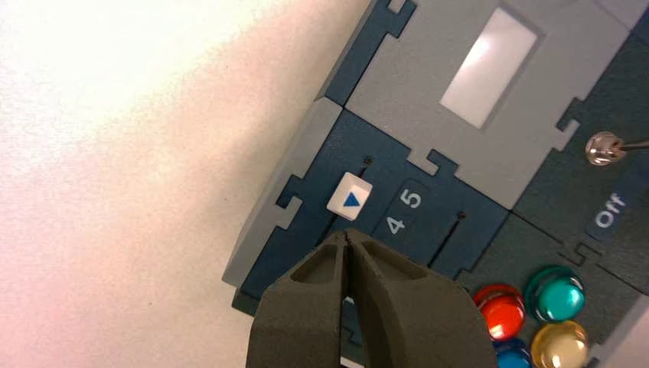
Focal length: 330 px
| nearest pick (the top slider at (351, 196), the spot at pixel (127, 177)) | The top slider at (351, 196). |
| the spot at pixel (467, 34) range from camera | 147 millimeters. |
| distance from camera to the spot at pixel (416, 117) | 152 millimeters. |
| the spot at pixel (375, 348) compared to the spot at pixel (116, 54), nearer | The spot at pixel (375, 348). |
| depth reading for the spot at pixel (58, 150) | 217 millimeters. |
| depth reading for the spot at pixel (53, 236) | 228 millimeters. |
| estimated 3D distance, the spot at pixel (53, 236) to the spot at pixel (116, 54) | 133 millimeters. |
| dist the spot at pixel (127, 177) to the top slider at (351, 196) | 165 millimeters. |
